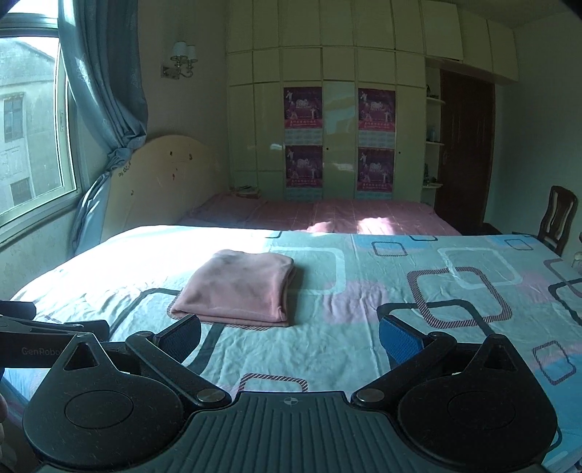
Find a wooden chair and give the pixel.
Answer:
[558, 218]

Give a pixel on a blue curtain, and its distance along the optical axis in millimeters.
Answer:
[109, 108], 873 millimeters

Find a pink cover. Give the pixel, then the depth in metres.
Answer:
[327, 218], 1.768 metres

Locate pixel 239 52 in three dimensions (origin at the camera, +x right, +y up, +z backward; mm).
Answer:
(-538, 2083, -2252)

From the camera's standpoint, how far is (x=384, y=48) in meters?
2.045

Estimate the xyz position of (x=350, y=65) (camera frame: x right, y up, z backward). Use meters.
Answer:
(0.583, 1.843, -2.193)

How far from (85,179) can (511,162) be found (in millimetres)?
4110

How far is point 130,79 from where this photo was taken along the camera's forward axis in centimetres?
96.5

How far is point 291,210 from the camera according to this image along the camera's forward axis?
2.143 metres

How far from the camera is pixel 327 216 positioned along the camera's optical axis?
181.2cm

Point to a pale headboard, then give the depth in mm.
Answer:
(159, 174), 1519 mm

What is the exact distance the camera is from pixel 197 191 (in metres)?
2.052

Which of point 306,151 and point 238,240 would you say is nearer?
point 238,240

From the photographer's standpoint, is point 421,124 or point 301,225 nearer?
point 301,225

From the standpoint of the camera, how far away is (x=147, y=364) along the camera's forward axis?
0.066 m

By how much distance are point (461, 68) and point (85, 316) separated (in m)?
3.713

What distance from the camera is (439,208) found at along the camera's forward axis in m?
3.153

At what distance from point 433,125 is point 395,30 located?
1.231m

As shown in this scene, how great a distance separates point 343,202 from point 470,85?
253.3 centimetres

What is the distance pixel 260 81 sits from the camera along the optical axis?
7.841 ft
